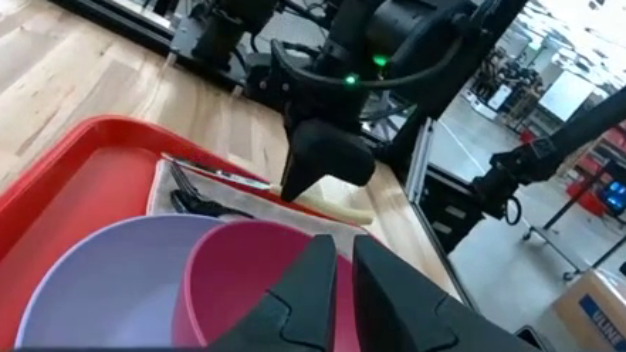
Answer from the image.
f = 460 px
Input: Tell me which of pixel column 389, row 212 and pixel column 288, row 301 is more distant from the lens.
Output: pixel column 389, row 212
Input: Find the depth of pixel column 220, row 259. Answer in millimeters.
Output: 271
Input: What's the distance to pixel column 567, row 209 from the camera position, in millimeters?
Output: 4080
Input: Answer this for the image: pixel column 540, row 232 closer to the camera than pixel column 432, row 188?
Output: no
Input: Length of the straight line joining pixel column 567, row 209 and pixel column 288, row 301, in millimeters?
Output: 4607
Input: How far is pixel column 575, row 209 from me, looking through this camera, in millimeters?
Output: 4186
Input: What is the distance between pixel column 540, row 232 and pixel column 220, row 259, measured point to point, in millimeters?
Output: 4165
